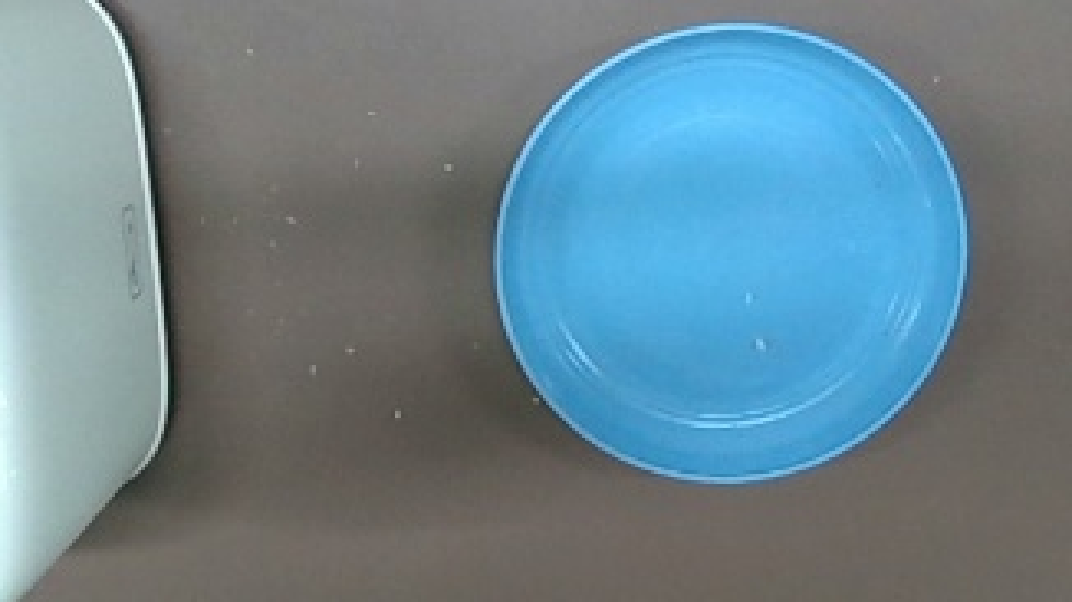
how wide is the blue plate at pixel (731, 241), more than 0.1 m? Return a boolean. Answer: true
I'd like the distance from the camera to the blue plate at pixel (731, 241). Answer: 0.551 m or so.
